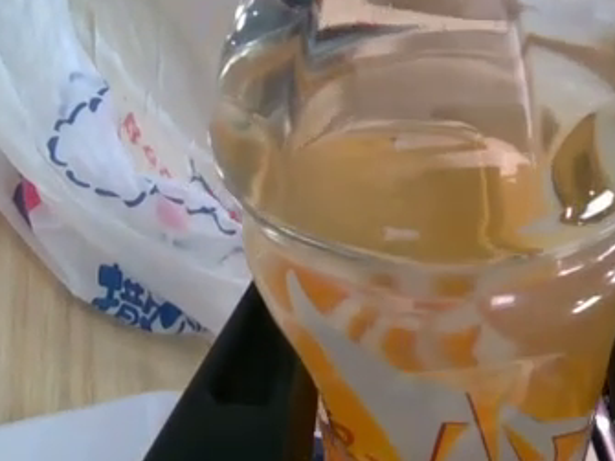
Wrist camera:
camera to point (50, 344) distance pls 21.0 cm
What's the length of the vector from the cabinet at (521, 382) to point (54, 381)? not visible
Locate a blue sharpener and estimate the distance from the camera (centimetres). blue sharpener not found
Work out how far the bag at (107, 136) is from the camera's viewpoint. 20.4 cm
